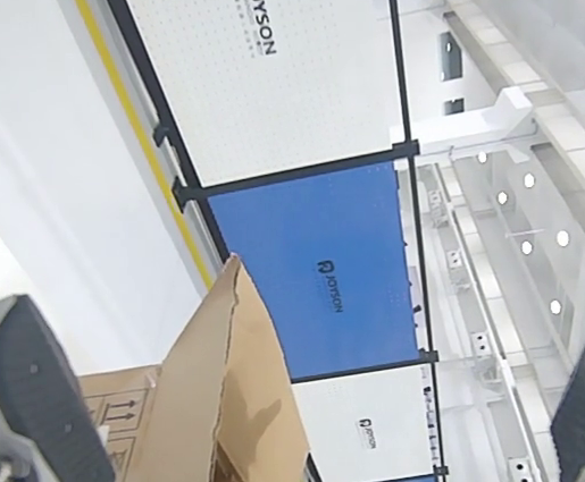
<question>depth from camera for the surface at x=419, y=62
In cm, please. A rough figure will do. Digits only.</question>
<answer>786</answer>
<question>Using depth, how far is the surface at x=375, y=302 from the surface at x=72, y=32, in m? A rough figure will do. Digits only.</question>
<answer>2.01</answer>
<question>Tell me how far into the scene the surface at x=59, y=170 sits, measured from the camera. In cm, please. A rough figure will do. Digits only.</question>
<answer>179</answer>
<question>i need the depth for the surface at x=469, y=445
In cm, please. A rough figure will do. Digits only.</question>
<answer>626</answer>
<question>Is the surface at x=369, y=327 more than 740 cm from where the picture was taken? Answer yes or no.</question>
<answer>No</answer>
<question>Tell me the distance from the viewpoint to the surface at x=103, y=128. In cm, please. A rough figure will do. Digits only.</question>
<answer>216</answer>
